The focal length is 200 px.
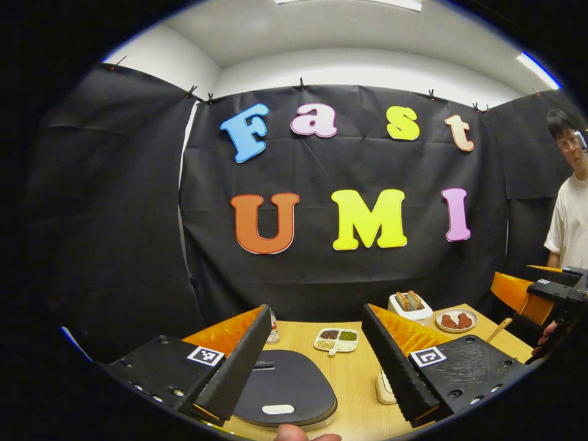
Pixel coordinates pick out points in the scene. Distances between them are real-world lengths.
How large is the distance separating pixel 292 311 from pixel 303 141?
87.6 cm

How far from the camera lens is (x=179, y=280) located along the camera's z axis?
0.802 meters

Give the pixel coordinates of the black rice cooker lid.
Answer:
[285,384]

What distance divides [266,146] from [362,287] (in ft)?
2.772

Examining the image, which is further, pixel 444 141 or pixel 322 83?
pixel 322 83

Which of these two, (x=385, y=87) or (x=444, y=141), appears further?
(x=385, y=87)

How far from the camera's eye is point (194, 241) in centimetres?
85.8

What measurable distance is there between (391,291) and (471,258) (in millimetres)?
443

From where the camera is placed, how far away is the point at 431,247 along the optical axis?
69.4 centimetres

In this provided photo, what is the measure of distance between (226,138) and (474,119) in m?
1.291

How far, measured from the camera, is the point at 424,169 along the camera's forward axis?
0.706 m

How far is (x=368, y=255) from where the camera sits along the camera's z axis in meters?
0.786

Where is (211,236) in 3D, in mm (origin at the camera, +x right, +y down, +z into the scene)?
(-384, 79, 851)

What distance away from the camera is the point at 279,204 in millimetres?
849

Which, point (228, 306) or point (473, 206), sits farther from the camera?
point (228, 306)

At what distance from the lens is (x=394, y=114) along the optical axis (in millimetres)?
741

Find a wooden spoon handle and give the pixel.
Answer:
(498, 329)

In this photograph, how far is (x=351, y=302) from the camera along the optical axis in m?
0.764

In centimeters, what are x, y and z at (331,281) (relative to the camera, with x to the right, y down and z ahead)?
(15.3, 29.2, 78.4)
